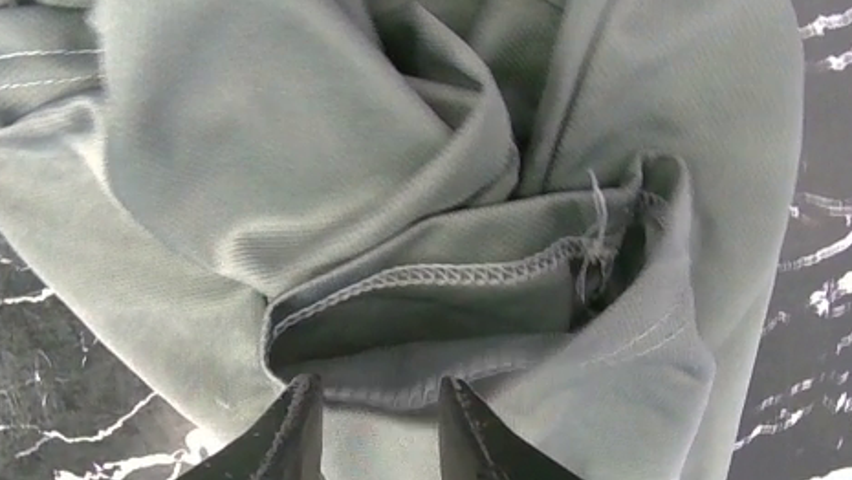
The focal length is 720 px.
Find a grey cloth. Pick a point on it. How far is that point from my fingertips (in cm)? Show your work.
Where the fingertips would meet: pixel (377, 391), depth ≈ 14.9 cm
Grey cloth: pixel (385, 123), depth ≈ 15.5 cm
Forward = object depth − fingertip depth = 15.5 − 14.9 = 0.6 cm
Right of the fingertips ≈ 0.2 cm
Down from the fingertips ≈ -5.7 cm
Distance = √(forward² + right² + down²) = √(0.6² + 0.2² + (-5.7)²) = 5.7 cm
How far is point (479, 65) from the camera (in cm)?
15.6
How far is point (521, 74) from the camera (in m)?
0.184
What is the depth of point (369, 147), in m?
0.160
